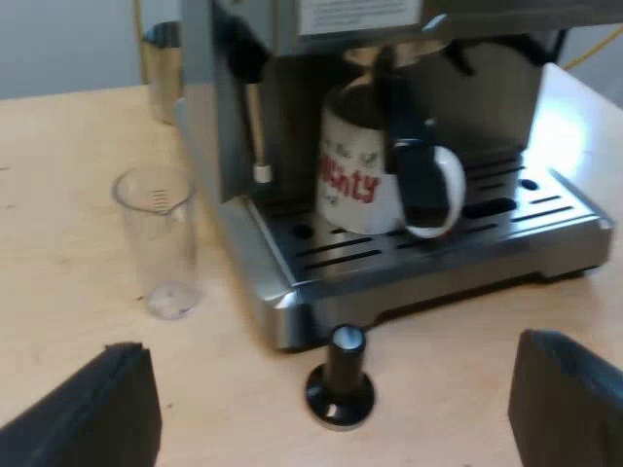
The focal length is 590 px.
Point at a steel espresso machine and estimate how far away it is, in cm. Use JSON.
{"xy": [258, 138], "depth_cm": 44.1}
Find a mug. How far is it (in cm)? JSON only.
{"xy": [360, 197], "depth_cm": 43.8}
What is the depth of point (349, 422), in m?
0.40
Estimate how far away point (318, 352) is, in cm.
44.2
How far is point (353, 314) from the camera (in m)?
0.44
